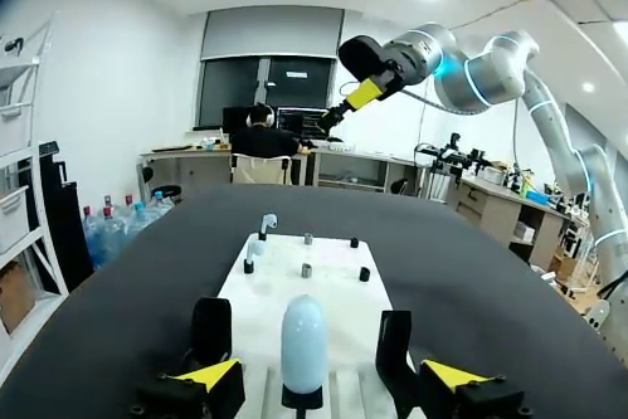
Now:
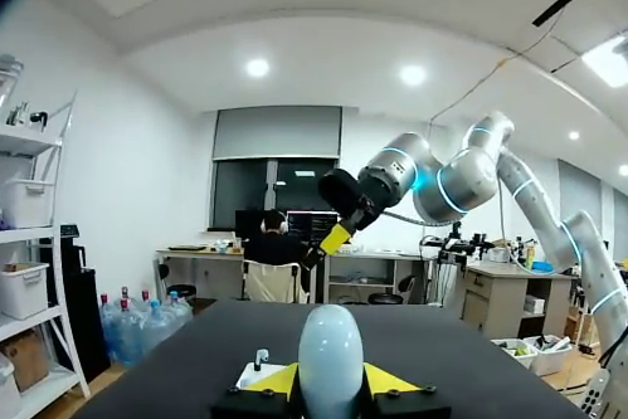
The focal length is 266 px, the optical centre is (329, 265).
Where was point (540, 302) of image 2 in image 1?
[530, 231]
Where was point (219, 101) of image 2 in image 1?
[210, 2]
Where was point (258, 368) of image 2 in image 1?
[263, 237]
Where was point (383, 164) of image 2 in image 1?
[410, 41]
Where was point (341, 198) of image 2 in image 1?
[366, 61]
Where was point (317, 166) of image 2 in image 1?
[312, 66]
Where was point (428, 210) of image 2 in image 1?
[450, 97]
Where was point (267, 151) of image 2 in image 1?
[260, 49]
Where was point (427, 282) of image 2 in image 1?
[418, 189]
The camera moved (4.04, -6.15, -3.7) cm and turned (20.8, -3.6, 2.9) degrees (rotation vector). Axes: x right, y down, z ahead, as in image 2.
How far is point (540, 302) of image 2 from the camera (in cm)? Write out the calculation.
In image 1: (530, 231)
Lens distortion: too large to triangulate
Depth by eye ≈ 163.3 cm
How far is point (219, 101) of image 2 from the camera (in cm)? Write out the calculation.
In image 1: (210, 2)
Lens distortion: too large to triangulate
Depth by eye ≈ 249.5 cm
